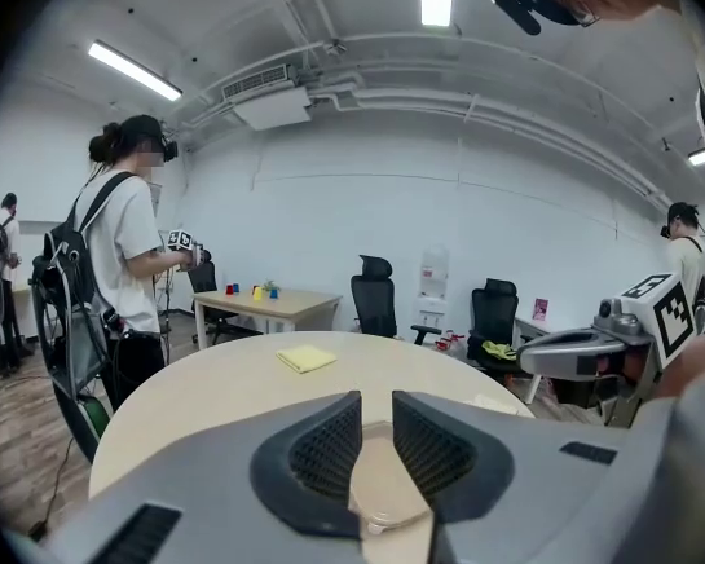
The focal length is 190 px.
- the surface at (483, 224) depth value: 1.74m
- 3D dist the surface at (483, 224) to the surface at (334, 139): 2.01m
- viewer distance to the surface at (338, 131): 2.15m
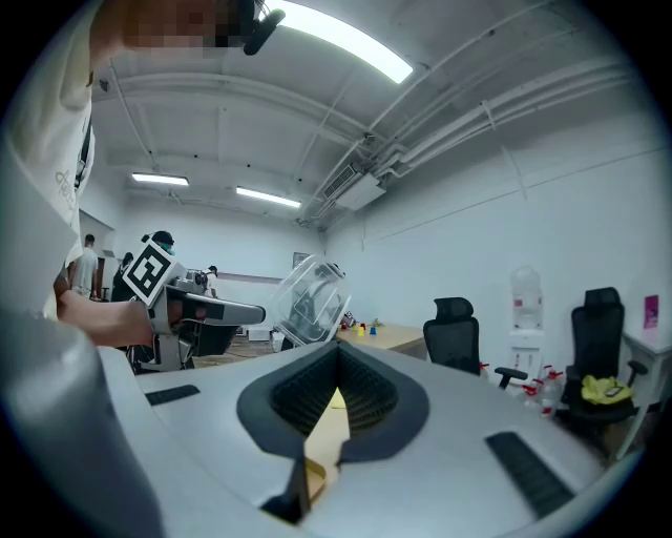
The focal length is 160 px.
- the surface at (214, 364) depth value: 1.74m
- 3D dist the surface at (306, 135) to the surface at (398, 299): 2.85m
- viewer distance to the surface at (337, 146): 2.20m
